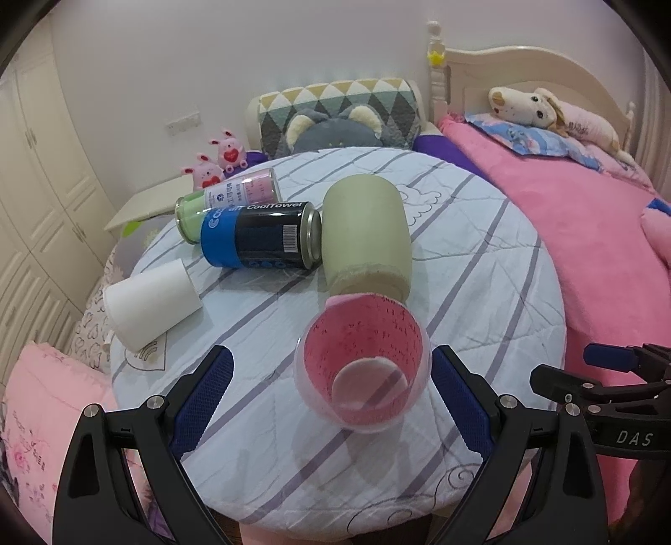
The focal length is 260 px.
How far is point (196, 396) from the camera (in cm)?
7.6
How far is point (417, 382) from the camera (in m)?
0.10
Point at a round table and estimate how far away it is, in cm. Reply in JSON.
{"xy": [482, 294], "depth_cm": 19.3}
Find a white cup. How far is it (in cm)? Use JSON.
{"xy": [151, 304], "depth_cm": 18.3}
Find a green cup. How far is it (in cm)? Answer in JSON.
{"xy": [365, 235], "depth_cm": 17.7}
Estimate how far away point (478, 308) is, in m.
0.18
